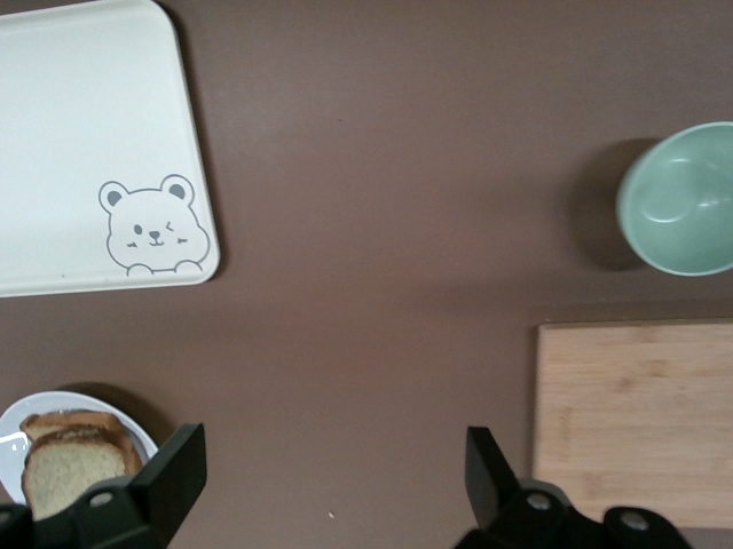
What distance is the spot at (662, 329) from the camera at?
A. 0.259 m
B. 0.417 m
B. 0.417 m
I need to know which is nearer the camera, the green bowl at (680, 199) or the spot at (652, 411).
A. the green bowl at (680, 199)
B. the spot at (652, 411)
A. the green bowl at (680, 199)
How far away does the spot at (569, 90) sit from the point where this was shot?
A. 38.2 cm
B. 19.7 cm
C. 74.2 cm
A. 38.2 cm
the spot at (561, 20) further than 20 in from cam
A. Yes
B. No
B. No
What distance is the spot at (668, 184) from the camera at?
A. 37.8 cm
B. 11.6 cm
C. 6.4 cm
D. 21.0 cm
A. 37.8 cm
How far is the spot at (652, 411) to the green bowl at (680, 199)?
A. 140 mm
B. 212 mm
B. 212 mm
